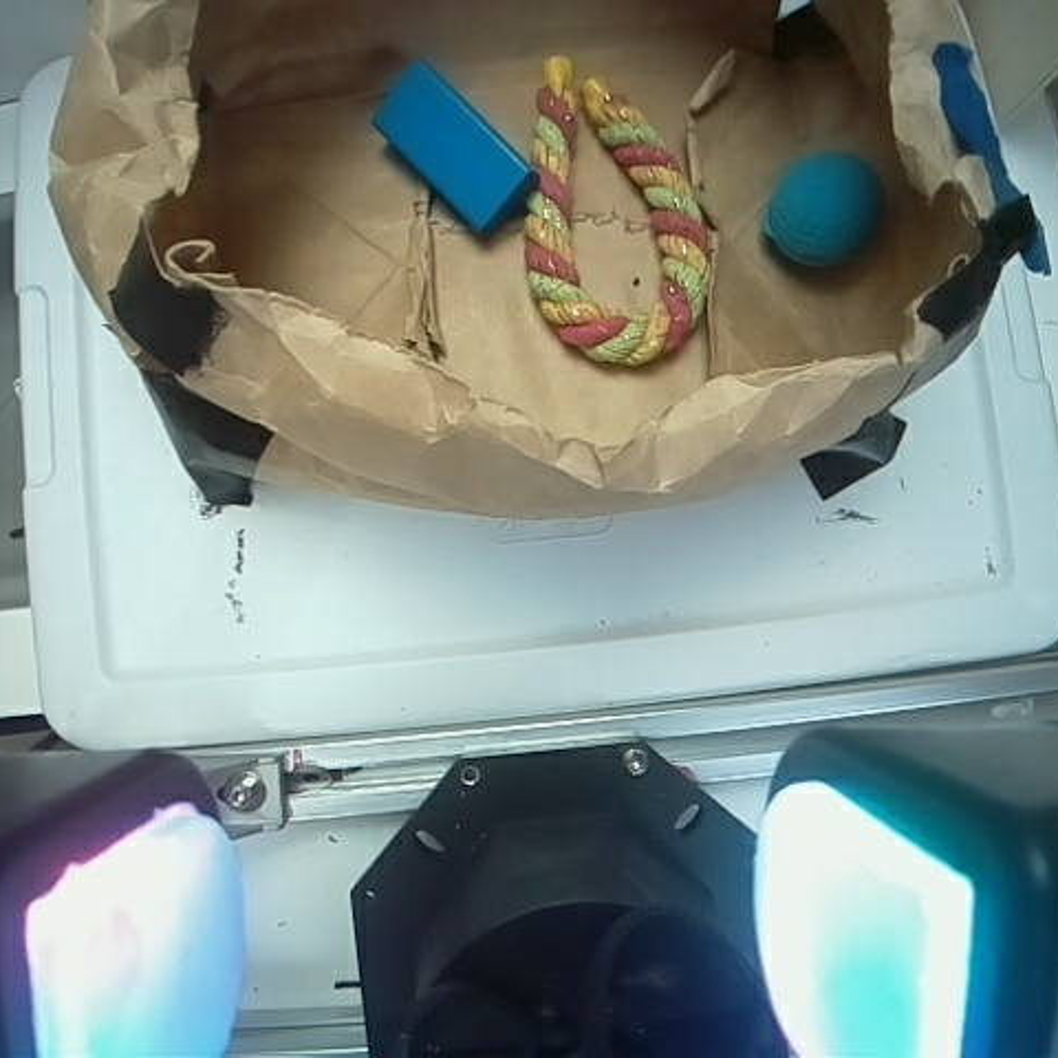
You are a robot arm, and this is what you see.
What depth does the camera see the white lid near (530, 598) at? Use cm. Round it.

27 cm

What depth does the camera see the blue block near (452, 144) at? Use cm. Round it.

26 cm

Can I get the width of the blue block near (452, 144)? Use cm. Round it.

3 cm

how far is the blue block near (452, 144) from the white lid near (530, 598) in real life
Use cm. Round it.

17 cm

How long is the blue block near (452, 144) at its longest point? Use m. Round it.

0.06 m

